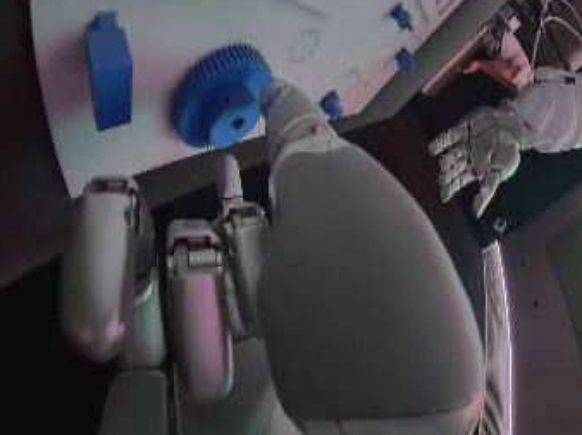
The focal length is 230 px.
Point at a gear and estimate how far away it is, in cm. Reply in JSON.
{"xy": [221, 95], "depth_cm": 11.5}
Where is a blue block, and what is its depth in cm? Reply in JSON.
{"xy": [104, 67], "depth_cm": 5.0}
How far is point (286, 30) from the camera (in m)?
0.124
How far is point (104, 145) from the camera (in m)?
0.100
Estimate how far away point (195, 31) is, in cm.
8.9
